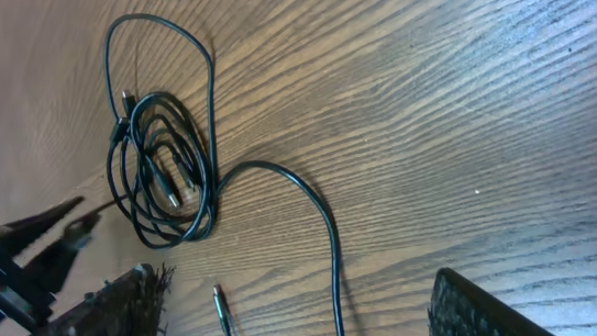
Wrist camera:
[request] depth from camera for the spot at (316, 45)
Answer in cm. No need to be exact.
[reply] 21 cm.
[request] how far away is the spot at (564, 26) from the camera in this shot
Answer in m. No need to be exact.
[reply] 0.13 m.
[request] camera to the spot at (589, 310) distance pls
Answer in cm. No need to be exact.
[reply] 15 cm.
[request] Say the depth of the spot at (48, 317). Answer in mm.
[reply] 289 mm.
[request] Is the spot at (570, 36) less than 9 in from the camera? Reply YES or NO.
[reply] YES.
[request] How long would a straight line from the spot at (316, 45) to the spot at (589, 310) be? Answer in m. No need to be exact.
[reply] 0.18 m.
